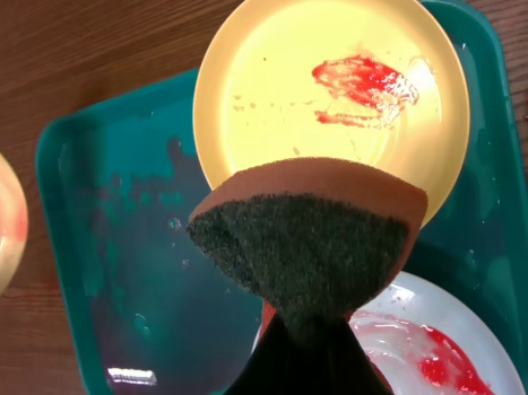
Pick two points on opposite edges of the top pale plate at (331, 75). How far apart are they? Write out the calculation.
True size ~ 17.9 cm
Edge pixels: (200, 71), (468, 115)
Size in pixels = sqrt((468 - 200)**2 + (115 - 71)**2) = 272 px
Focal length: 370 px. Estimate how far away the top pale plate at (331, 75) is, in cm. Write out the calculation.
Distance = focal length * true size / size in pixels = 370 * 17.9 / 272 = 24.3 cm
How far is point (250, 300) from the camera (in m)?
0.301
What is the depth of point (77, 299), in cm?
36.5
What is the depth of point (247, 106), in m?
0.270
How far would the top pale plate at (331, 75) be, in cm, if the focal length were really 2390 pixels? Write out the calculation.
Distance = focal length * true size / size in pixels = 2390 * 17.9 / 272 = 157.3 cm
